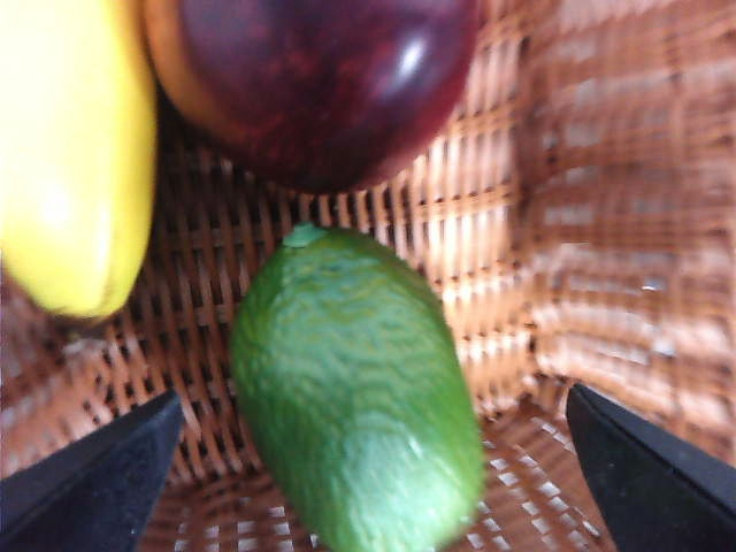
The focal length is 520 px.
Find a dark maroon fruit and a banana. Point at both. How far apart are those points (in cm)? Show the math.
Dark maroon fruit: at (316, 81), depth ≈ 9.1 cm
Banana: at (75, 151), depth ≈ 10.3 cm
Offset across the image ≈ 5.0 cm
Depth offset = 10.3 − 9.1 = 1.2 cm
Total distance = √(offset across the image² + depth offset²) = √(5.0² + 1.2²) = 5.1 cm
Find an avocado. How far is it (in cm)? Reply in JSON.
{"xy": [358, 397], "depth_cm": 10.3}
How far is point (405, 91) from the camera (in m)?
0.096
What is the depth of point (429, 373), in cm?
11.0
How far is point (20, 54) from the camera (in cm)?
9.7
